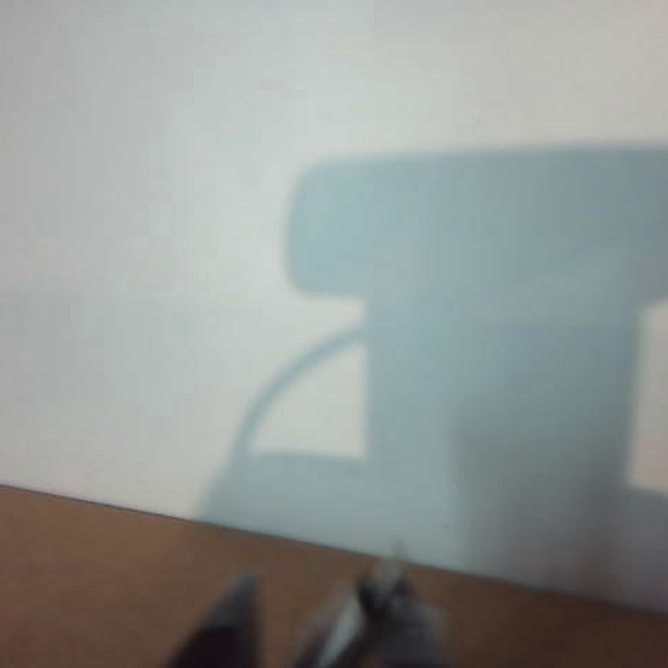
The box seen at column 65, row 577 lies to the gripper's left.
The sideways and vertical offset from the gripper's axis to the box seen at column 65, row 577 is 6.6 centimetres to the left and 4.3 centimetres down.
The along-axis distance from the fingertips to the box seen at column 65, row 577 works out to 3.9 centimetres.
